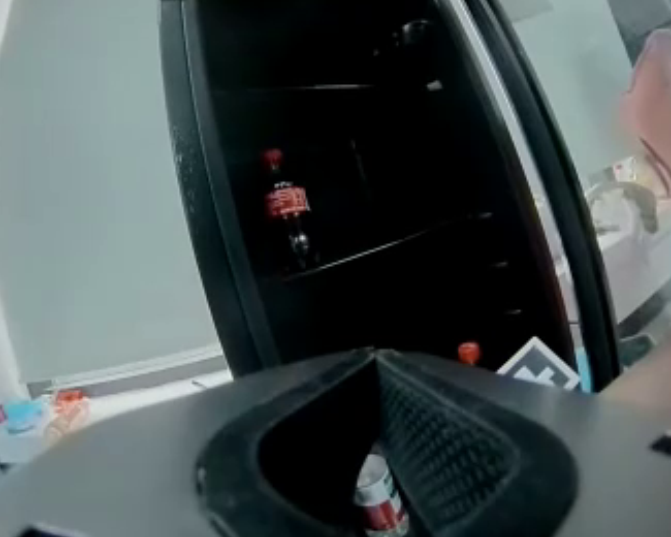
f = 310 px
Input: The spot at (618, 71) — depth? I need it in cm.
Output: around 30.2 cm
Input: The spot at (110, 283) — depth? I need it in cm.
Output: around 104.1 cm
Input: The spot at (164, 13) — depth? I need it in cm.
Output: around 19.0 cm
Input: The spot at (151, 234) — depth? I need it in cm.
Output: around 104.5 cm
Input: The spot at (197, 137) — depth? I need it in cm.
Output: around 20.2 cm
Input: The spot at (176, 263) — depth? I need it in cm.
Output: around 105.9 cm
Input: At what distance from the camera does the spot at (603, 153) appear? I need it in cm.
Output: around 35.3 cm
